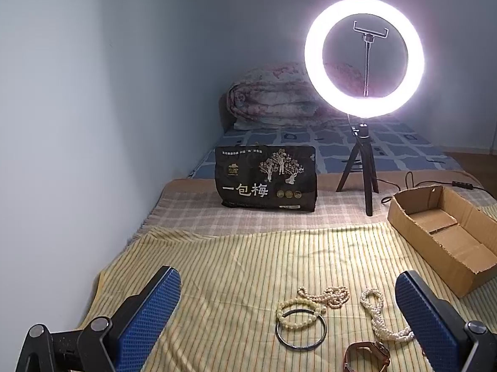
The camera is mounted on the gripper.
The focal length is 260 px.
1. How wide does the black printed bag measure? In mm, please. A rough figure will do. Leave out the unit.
144
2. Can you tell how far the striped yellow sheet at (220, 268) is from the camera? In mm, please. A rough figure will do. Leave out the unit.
442
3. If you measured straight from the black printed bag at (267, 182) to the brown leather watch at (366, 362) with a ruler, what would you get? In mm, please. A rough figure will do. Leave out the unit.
423
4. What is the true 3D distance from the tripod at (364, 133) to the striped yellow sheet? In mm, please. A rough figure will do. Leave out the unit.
412
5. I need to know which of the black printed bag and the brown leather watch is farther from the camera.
black printed bag
